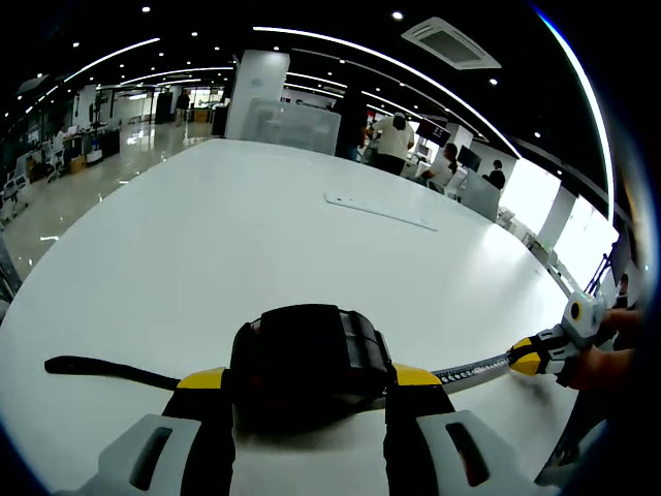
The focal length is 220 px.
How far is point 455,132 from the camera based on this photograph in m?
5.08

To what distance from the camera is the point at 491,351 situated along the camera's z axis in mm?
210

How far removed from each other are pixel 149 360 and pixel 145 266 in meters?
0.11

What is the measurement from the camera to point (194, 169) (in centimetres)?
42.7

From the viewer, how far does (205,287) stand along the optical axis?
0.625 feet

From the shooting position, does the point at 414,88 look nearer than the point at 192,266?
No

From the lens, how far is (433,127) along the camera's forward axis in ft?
9.82

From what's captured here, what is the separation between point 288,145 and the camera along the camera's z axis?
91.8 cm

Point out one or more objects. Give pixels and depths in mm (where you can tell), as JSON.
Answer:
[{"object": "black strap", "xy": [97, 369]}, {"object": "white worktop", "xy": [207, 238], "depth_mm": 248}, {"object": "tape measure", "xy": [310, 358], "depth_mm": 80}, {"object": "white power strip", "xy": [382, 212], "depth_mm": 474}]

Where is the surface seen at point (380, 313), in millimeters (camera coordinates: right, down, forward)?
(67, 55, 226)

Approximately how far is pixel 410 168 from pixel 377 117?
3.76 metres

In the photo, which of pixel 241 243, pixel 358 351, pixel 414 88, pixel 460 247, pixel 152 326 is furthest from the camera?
pixel 414 88

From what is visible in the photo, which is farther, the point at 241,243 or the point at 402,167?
the point at 402,167

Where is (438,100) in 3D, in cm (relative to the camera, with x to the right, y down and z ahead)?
(339.6, -459.4, 423.4)

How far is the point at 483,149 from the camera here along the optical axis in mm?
4923

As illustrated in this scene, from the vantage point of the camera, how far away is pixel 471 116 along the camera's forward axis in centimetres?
401.0

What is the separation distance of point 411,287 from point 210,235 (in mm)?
275

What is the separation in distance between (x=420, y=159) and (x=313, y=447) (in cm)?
424.8
